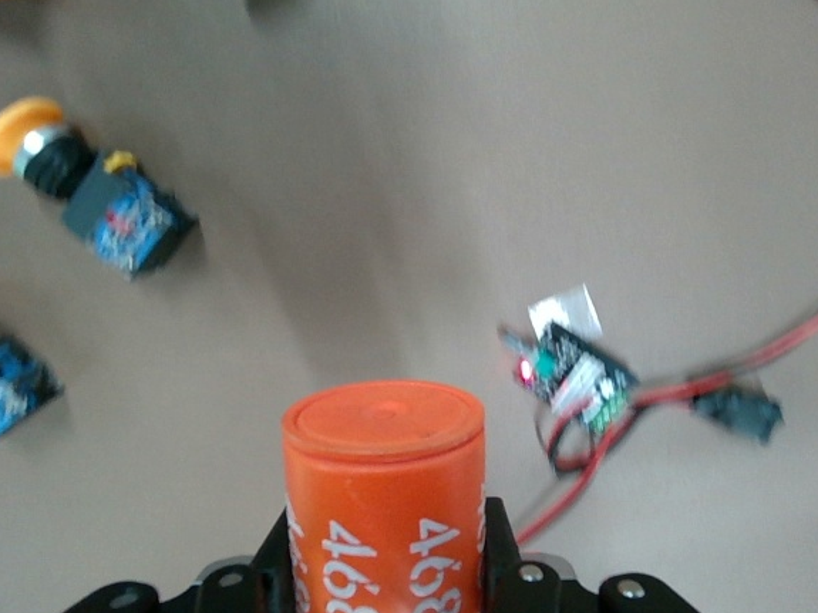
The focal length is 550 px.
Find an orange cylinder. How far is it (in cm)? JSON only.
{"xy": [384, 455], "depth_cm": 10.5}
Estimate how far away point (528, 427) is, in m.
0.279
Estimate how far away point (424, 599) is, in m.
0.111
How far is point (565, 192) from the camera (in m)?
0.253
